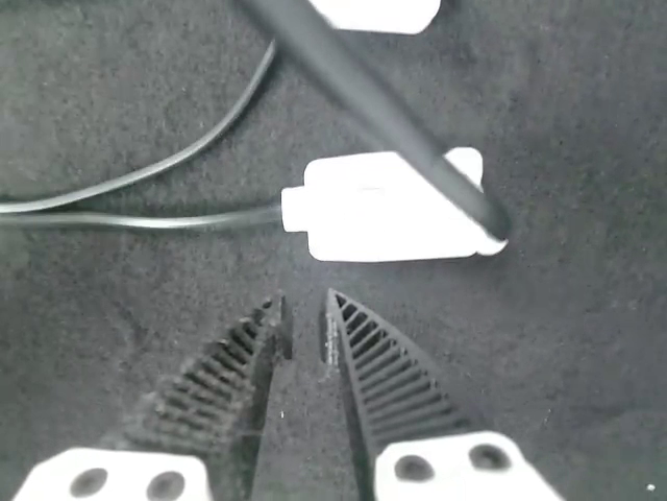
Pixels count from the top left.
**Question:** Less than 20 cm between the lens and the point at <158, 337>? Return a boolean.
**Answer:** true

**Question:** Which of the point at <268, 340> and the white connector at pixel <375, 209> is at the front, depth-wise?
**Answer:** point at <268, 340>

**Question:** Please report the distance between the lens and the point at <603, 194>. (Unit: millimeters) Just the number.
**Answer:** 147

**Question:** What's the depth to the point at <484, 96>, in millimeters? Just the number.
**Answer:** 141

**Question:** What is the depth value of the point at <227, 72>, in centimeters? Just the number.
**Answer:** 14.0

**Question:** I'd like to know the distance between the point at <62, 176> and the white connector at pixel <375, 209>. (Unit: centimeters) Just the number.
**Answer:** 9.8

